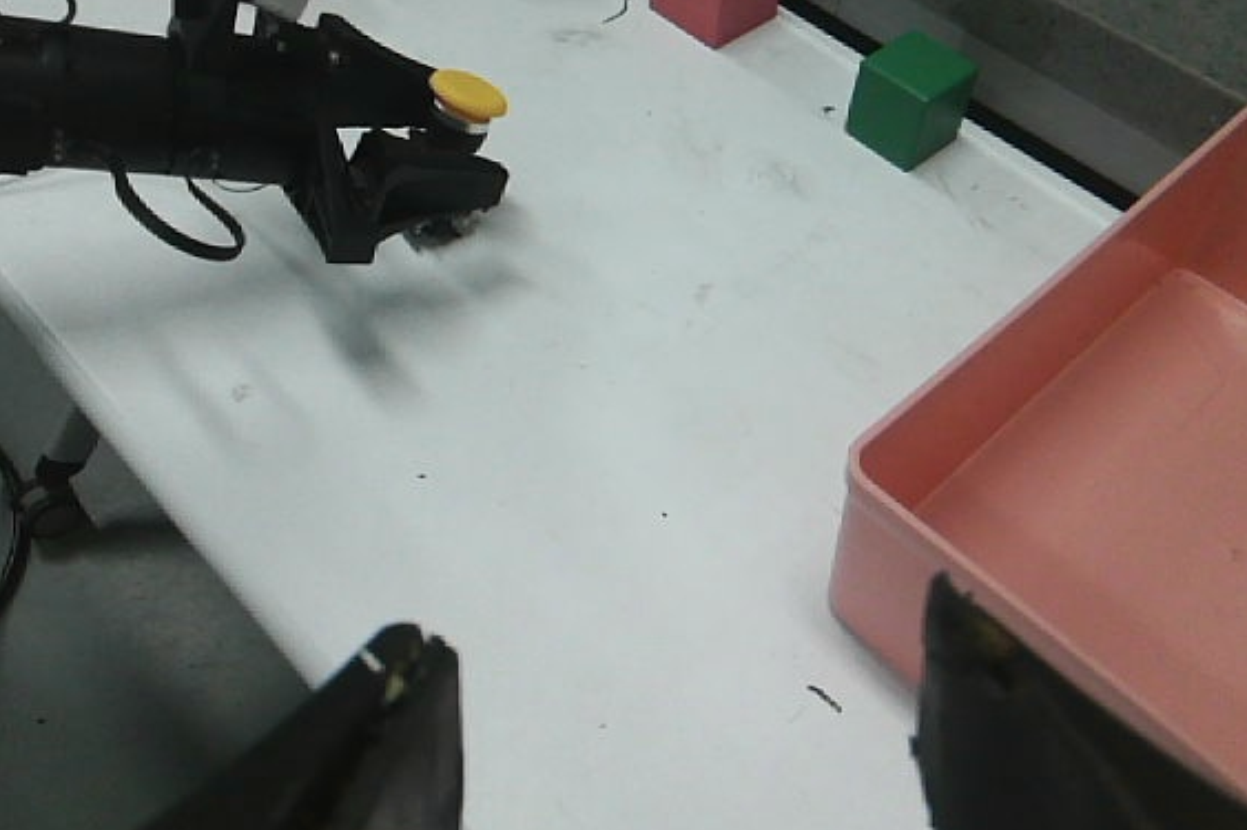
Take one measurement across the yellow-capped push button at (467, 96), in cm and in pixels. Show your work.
Actual span ≈ 3.7 cm
Endpoints: (431, 78), (504, 114)
Span in pixels = √((504 − 431)² + (114 − 78)²) = 81 px
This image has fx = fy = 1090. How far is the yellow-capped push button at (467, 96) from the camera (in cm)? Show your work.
Depth = focal length × actual span ÷ span in pixels = 1090 × 3.7 ÷ 81 = 49.8 cm
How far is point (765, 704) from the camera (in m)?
0.426
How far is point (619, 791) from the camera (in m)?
0.402
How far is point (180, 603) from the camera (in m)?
1.246
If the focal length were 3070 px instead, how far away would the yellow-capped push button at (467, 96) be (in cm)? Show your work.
Depth = focal length × actual span ÷ span in pixels = 3070 × 3.7 ÷ 81 = 140.2 cm
